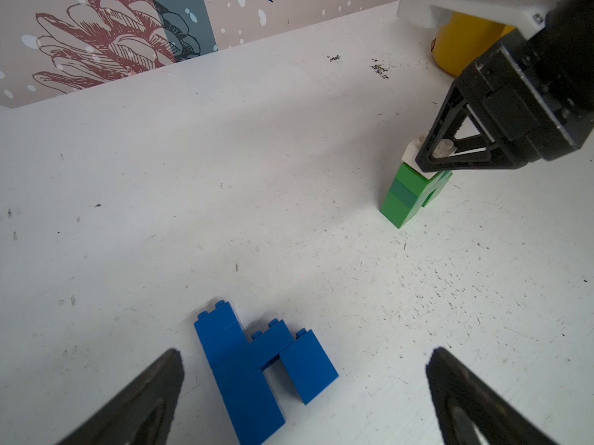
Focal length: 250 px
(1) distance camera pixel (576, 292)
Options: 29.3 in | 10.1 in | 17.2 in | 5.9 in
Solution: 10.1 in
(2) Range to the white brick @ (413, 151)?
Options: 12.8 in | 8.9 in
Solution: 8.9 in
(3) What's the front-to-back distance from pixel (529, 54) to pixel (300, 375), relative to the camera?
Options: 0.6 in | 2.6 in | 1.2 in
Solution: 2.6 in
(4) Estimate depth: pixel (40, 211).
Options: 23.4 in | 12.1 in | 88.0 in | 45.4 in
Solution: 12.1 in
